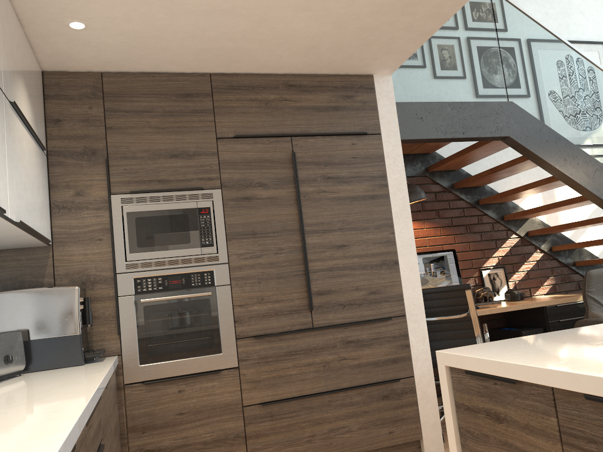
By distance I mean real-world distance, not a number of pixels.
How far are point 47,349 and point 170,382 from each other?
66cm

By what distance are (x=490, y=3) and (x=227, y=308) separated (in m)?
3.05

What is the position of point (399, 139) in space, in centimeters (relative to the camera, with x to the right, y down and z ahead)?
(63, -56, 336)

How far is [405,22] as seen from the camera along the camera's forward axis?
8.96ft

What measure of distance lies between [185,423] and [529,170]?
13.7 feet

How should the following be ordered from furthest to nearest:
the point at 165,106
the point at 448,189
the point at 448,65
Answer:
the point at 448,189 → the point at 448,65 → the point at 165,106

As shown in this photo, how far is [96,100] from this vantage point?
2.87 m

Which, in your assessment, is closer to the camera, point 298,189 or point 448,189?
point 298,189

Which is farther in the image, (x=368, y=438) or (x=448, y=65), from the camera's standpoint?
(x=448, y=65)

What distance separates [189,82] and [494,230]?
3.35m

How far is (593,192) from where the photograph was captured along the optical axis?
3938 mm

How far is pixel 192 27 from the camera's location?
2547mm

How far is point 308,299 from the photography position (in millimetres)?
3021

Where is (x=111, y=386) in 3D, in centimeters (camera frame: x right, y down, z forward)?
(-86, 72, 236)

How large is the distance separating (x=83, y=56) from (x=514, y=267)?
4179 mm

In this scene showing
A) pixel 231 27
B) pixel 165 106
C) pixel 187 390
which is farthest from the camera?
pixel 165 106

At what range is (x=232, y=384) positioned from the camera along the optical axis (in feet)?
9.34

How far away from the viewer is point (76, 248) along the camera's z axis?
8.95 feet

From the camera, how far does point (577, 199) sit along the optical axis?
166 inches

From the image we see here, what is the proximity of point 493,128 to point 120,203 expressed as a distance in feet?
8.56

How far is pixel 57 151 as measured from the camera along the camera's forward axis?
2.77 m

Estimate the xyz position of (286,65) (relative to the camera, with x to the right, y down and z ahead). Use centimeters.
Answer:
(-9, -95, 309)

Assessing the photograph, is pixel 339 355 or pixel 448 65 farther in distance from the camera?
pixel 448 65
